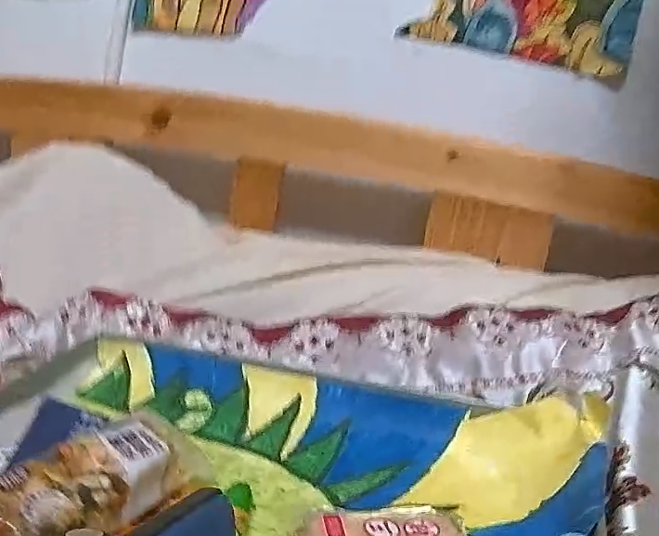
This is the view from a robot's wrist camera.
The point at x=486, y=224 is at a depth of 636 mm.
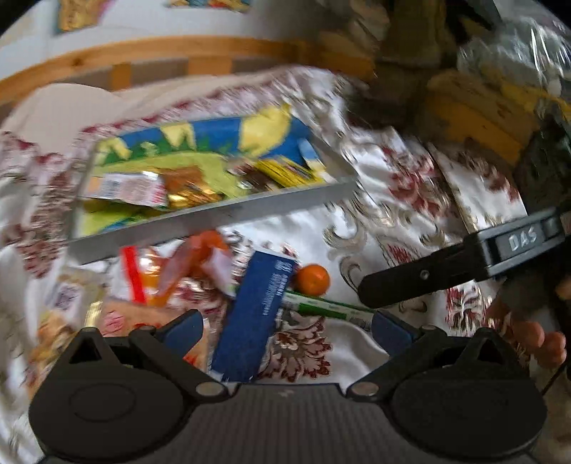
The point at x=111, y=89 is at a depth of 415 mm.
